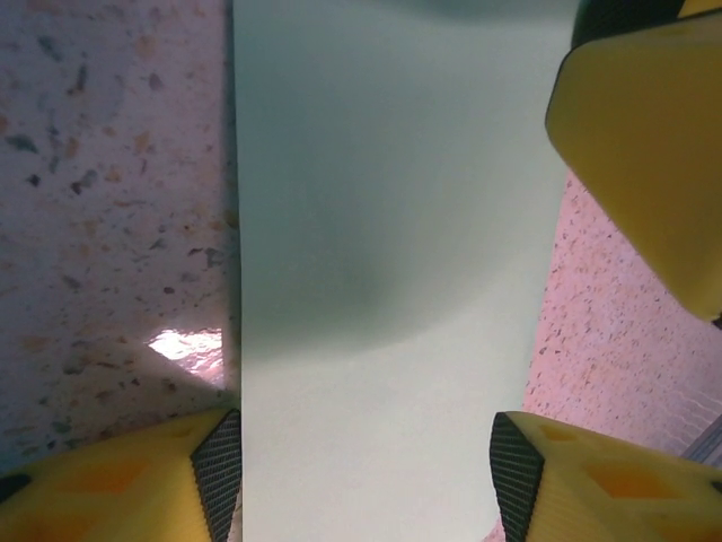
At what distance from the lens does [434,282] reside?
4.52 inches

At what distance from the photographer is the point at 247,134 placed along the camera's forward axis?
0.07 m

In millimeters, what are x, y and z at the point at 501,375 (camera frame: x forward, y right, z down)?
(153, 49, 37)

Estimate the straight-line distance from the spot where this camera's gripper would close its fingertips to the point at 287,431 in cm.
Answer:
2.2

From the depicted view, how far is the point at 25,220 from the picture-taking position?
0.06 m

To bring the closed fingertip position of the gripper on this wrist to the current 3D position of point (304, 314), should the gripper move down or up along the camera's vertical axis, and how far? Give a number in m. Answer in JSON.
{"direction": "up", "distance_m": 0.025}

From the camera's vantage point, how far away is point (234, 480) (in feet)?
0.29

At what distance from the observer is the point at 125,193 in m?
0.07

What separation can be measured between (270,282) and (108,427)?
38mm

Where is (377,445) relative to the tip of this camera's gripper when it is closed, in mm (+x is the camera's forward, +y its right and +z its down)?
(33, 3, 16)

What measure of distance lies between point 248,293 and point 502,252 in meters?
0.08

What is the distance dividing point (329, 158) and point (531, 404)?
14.1 cm

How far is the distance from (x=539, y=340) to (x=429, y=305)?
0.217ft

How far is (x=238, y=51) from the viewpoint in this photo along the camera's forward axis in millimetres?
68

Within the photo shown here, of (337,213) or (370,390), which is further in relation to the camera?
(370,390)

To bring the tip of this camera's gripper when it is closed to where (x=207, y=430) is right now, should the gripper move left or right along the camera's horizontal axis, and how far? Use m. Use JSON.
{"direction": "left", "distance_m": 0.029}

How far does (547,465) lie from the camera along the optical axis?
0.216 feet

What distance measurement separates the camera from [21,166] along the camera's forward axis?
0.06 meters

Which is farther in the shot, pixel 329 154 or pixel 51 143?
pixel 329 154

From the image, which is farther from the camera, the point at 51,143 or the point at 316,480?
the point at 316,480

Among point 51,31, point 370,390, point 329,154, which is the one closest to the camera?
point 51,31

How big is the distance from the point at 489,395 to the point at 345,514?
0.203 ft

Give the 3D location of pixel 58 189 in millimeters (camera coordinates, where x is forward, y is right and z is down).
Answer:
(61, -43, -11)

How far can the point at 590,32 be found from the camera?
112 millimetres

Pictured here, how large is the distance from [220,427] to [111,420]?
1.9cm

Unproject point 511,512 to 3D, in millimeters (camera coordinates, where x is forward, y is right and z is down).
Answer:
(81, 28, 45)

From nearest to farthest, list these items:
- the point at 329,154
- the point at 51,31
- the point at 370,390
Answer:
the point at 51,31 → the point at 329,154 → the point at 370,390
